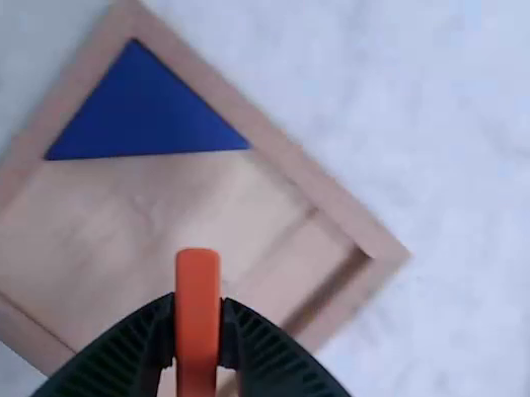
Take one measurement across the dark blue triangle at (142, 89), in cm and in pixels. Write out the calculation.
Actual size: about 3.4 cm
Edge pixels: (140, 44), (147, 154)
Size in pixels = sqrt((147 - 140)^2 + (154 - 44)^2) = 110 px
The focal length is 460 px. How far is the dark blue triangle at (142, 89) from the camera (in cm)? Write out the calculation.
Distance from the camera = focal length * actual size / size in pixels = 460 * 3.4 / 110 = 14.2 cm
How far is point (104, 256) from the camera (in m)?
0.162
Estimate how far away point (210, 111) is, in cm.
14.9
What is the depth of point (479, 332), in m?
0.171
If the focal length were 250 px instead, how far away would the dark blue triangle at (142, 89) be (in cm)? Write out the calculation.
Distance from the camera = focal length * actual size / size in pixels = 250 * 3.4 / 110 = 7.7 cm
